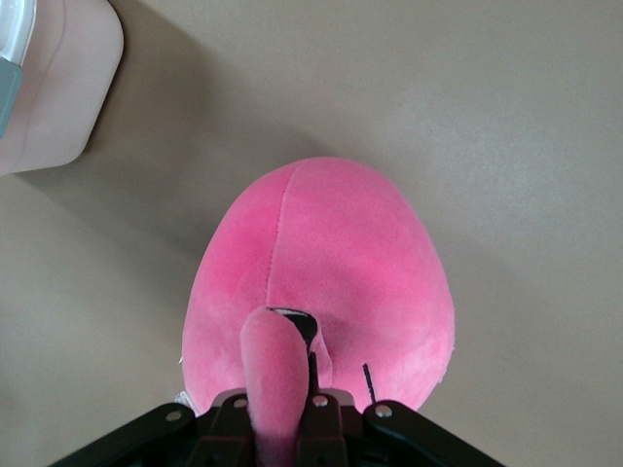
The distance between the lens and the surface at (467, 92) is 34 cm.
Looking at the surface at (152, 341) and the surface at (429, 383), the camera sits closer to the surface at (429, 383).
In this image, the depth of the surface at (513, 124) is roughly 34 cm.
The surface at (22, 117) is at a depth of 31 cm.
